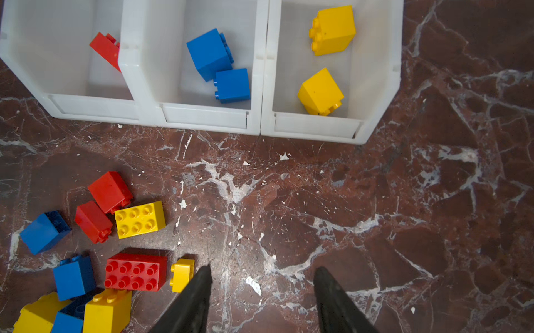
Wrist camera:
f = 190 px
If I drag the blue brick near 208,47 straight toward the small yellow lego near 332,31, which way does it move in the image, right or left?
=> Right.
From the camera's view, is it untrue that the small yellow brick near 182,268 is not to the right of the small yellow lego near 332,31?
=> No.
